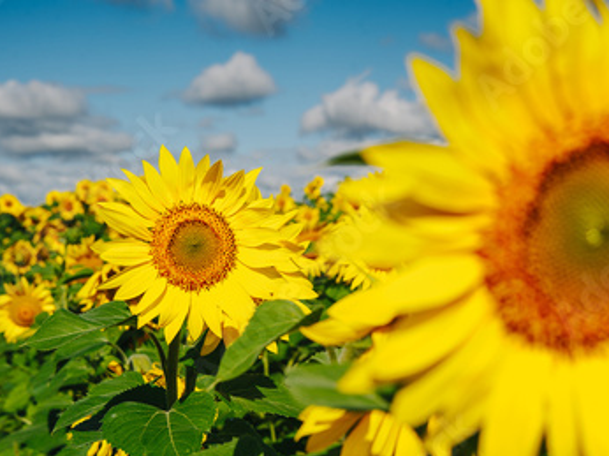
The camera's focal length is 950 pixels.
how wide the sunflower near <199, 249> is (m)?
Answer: 0.200 meters
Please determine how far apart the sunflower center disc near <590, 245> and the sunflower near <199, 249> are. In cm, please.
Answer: 45.6 centimeters
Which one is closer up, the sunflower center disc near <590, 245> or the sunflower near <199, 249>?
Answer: The sunflower center disc
